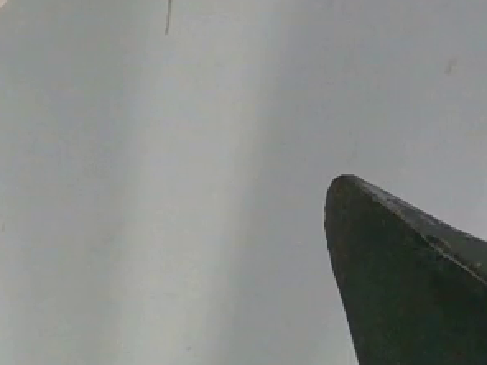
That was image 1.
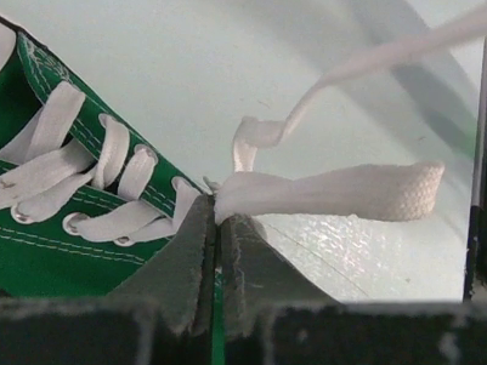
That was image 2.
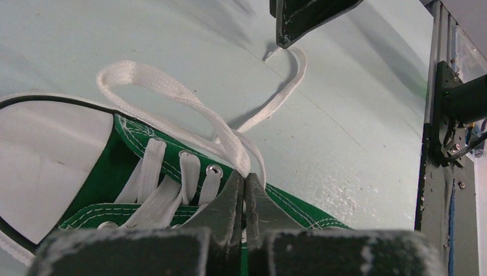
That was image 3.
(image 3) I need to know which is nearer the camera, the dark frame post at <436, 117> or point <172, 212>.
point <172, 212>

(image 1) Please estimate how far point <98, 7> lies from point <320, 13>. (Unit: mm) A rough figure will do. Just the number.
108

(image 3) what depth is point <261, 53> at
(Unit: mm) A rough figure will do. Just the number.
281

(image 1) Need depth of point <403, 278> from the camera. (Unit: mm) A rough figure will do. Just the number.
116

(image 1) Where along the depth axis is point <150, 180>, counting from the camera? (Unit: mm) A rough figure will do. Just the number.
346

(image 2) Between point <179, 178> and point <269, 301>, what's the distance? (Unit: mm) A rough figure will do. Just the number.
113

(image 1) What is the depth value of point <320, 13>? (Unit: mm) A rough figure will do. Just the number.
351

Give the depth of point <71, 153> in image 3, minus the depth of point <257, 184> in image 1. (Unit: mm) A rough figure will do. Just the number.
-221

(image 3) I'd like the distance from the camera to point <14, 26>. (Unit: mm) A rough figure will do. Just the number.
179

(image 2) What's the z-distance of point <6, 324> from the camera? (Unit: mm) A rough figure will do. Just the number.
34

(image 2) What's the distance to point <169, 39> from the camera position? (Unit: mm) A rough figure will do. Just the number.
274

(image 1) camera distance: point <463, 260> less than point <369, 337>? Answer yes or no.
yes

